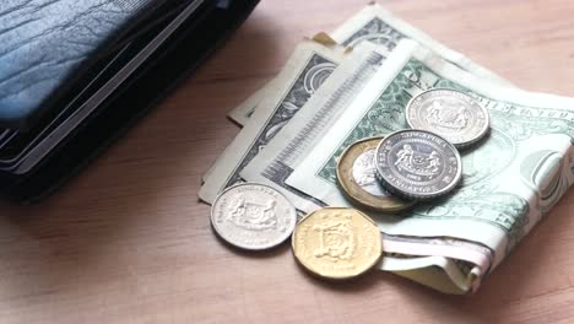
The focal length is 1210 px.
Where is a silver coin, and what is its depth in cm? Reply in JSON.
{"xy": [417, 165], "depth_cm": 30.8}
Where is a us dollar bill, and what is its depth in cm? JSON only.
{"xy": [306, 124], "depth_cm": 32.6}
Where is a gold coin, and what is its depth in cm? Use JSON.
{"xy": [337, 243], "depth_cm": 29.7}
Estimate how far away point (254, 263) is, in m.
0.295
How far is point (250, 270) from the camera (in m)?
0.294
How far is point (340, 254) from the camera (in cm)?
29.5
